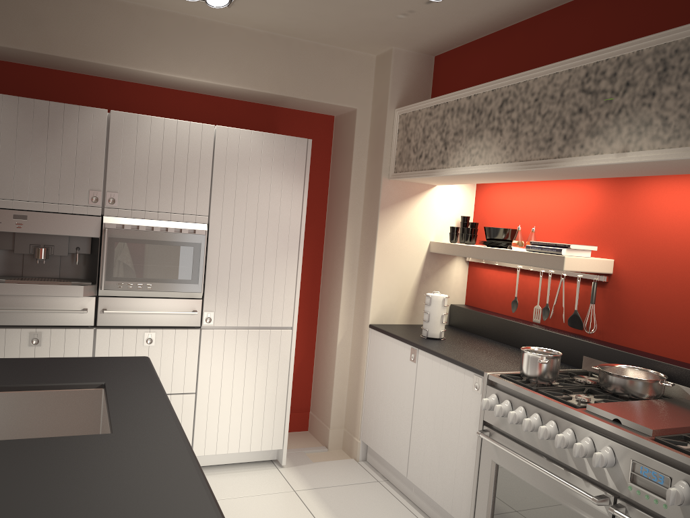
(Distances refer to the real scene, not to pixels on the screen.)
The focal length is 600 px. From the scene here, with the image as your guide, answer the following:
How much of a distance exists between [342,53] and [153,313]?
2291 millimetres

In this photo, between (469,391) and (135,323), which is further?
(135,323)

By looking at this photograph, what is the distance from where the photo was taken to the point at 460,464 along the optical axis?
3279mm

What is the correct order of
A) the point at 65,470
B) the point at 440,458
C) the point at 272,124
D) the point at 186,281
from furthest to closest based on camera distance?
the point at 272,124
the point at 186,281
the point at 440,458
the point at 65,470

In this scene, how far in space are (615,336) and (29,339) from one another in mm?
3340

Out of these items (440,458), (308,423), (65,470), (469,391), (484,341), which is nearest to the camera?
(65,470)

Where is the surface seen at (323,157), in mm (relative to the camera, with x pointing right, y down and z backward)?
(-172, -795, -4854)

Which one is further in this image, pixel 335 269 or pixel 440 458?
pixel 335 269

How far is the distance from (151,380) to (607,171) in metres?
2.24

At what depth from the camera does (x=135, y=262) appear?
11.8ft

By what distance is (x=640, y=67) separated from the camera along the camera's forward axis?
2.44 meters

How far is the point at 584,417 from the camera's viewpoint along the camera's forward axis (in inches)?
98.6

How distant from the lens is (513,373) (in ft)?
10.4

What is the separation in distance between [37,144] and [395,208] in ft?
7.70

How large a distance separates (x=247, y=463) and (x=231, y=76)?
2674 millimetres

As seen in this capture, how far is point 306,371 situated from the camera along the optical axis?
16.2 feet

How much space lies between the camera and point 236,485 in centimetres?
382

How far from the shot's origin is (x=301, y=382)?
16.2 ft

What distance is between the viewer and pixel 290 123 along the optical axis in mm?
4716

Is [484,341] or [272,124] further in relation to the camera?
[272,124]

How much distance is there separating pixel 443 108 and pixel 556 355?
1.65 m

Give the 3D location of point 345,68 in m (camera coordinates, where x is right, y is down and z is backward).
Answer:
(0.00, -1.38, -4.41)

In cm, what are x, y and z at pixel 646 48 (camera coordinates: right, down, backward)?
(122, -84, -242)
